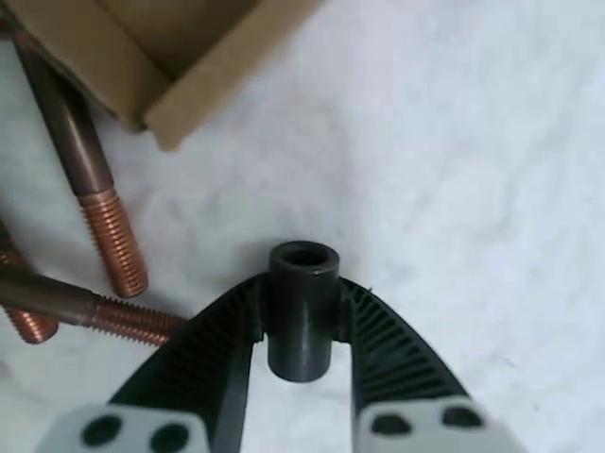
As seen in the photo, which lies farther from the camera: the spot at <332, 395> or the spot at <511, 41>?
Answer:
the spot at <332, 395>
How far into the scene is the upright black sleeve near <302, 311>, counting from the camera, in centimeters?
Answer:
11.1 cm
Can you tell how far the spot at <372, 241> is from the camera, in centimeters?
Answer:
11.9 cm
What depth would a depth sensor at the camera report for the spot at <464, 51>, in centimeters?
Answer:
10.4 cm
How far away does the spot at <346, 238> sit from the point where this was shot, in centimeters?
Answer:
11.8 cm
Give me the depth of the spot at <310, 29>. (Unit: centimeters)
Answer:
10.1 cm
